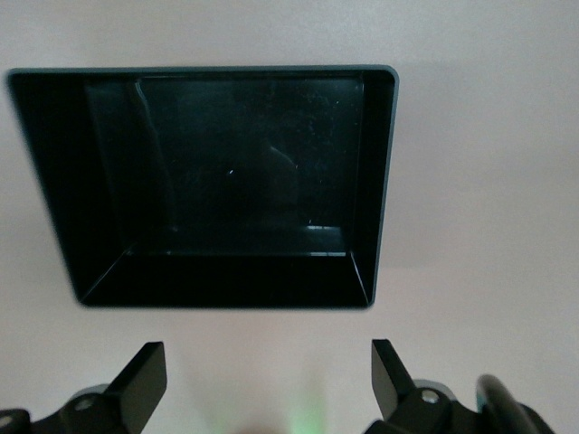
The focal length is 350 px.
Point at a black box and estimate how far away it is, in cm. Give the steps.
Position in the image: (378, 181)
Endpoints: (41, 187), (386, 187)
Apparent size = 386 - 41 = 345 px
Actual size: about 33.0 cm
Depth = focal length * actual size / apparent size = 350 * 33.0 / 345 = 33.5 cm
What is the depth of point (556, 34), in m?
0.35
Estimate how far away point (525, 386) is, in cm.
55.6
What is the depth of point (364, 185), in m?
0.40
